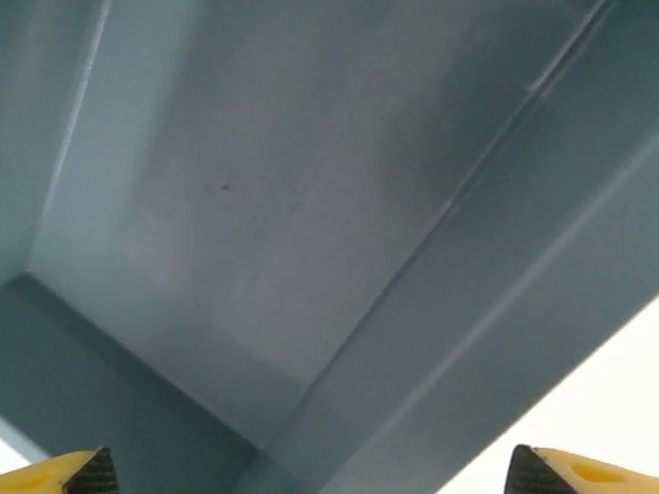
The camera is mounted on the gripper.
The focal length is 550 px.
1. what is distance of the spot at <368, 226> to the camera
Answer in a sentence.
The distance between the lens and the spot at <368, 226> is 17.8 cm.
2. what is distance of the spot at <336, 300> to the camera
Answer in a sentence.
The distance between the lens and the spot at <336, 300> is 19.1 cm.
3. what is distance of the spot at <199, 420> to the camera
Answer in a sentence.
The distance between the lens and the spot at <199, 420> is 22.3 cm.
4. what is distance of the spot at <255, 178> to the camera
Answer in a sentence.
The distance between the lens and the spot at <255, 178> is 18.5 cm.
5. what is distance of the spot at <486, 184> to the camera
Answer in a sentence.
The distance between the lens and the spot at <486, 184> is 14.6 cm.
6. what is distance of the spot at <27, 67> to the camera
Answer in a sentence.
The distance between the lens and the spot at <27, 67> is 17.4 cm.
